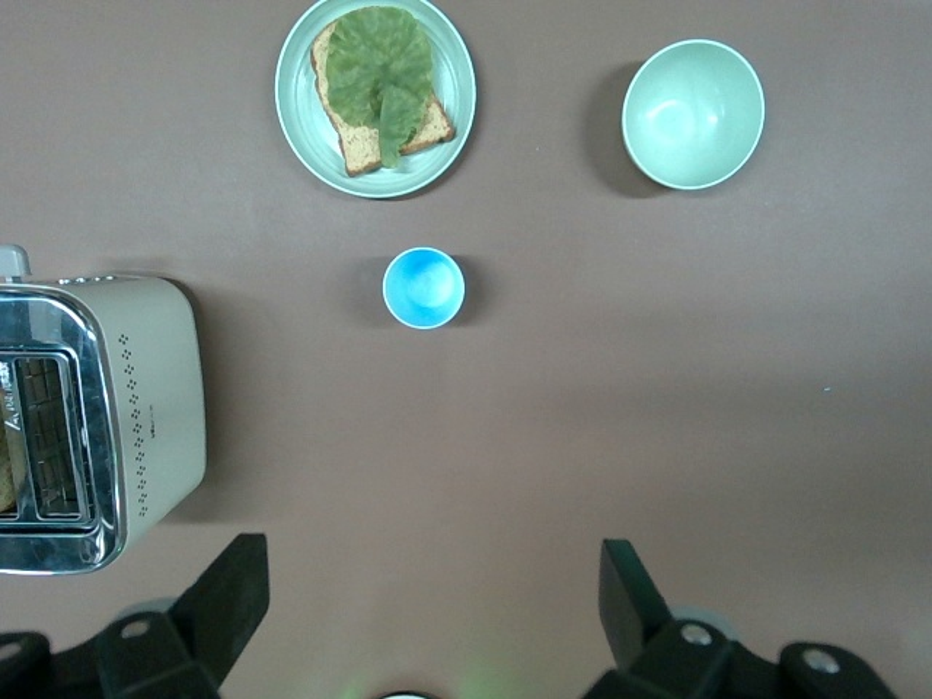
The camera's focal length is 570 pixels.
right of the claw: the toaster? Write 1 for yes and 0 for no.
0
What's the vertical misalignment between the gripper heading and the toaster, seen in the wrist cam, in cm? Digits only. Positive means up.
1.2
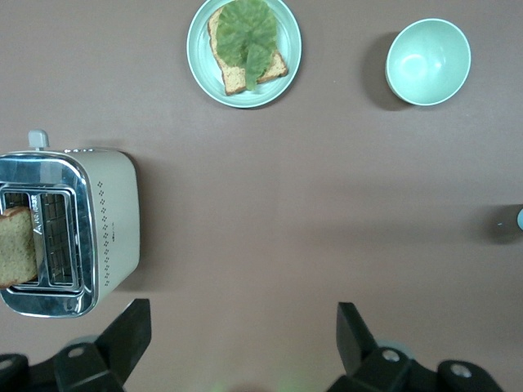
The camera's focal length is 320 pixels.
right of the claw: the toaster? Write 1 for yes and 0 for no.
0
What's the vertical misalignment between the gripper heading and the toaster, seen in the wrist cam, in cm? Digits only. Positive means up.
4.8
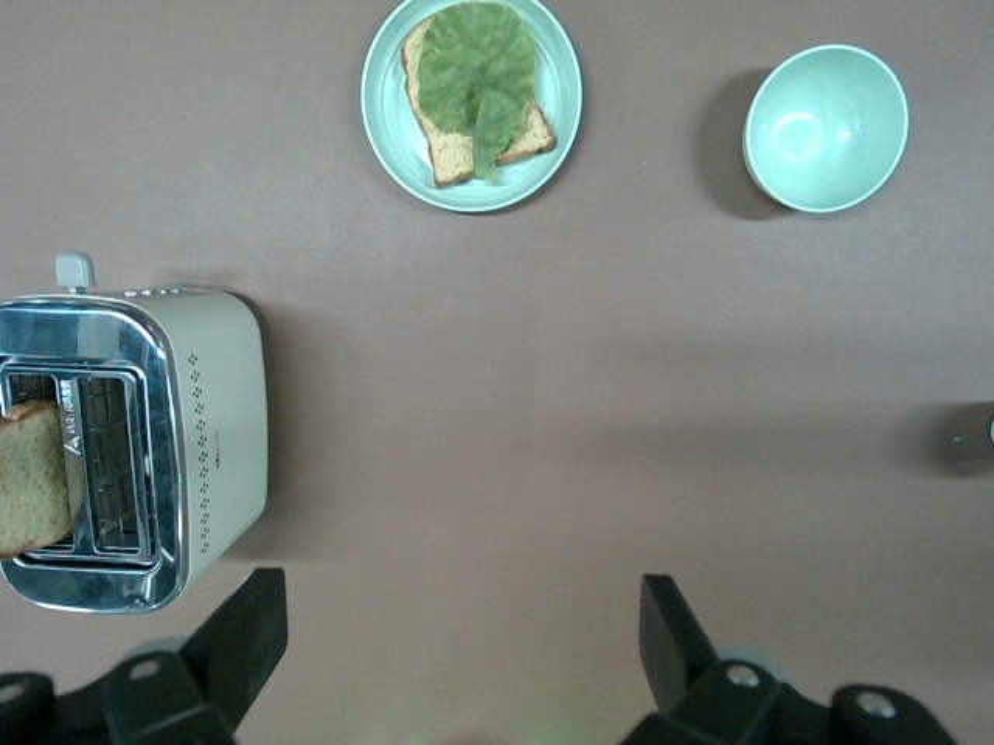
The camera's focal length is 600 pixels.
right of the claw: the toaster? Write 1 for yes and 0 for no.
0
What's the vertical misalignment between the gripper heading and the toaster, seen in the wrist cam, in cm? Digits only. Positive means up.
4.3
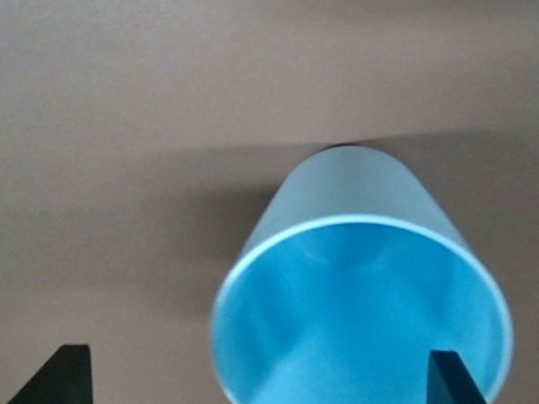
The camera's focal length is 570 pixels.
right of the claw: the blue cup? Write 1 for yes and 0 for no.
1
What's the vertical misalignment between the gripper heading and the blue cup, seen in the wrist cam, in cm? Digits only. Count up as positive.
0.9
